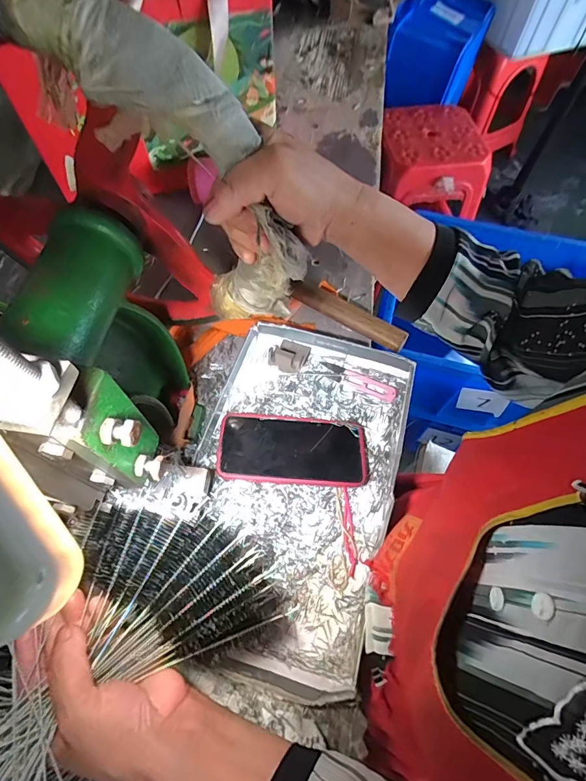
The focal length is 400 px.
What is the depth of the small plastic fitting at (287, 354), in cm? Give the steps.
Edge pixels: (269, 350), (306, 362)
Physical size across the line of sight ≈ 5.0 cm
Size in the image = sqrt((306 - 269)^2 + (362 - 350)^2) = 39 px
Distance = focal length * physical size / size in the image = 400 * 5.0 / 39 = 51.3 cm
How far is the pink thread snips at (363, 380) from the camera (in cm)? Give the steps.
Edge pixels: (323, 364), (396, 394)
Physical size across the line of sight ≈ 10.0 cm
Size in the image = sqrt((396 - 323)^2 + (394 - 364)^2) = 79 px
Distance = focal length * physical size / size in the image = 400 * 10.0 / 79 = 50.6 cm
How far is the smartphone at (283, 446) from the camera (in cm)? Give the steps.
Edge pixels: (218, 444), (367, 459)
Physical size across the line of sight ≈ 16.7 cm
Size in the image = sqrt((367 - 218)^2 + (459 - 444)^2) = 150 px
Distance = focal length * physical size / size in the image = 400 * 16.7 / 150 = 44.5 cm
